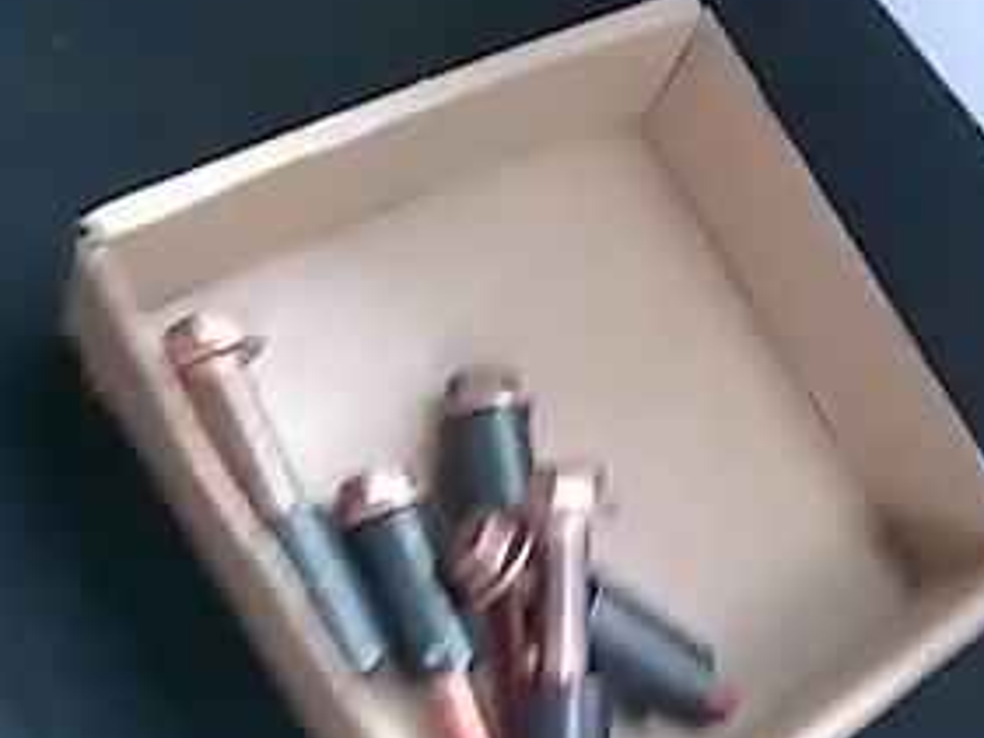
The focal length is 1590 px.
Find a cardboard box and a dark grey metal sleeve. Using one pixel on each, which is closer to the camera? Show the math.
Cardboard box: pixel (590, 211), depth ≈ 39.1 cm
Dark grey metal sleeve: pixel (309, 536), depth ≈ 32.6 cm
Comparison: 32.6 < 39.1
Closer: dark grey metal sleeve
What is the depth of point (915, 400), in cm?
37.9
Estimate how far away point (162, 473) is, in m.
0.328
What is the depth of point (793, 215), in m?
0.379
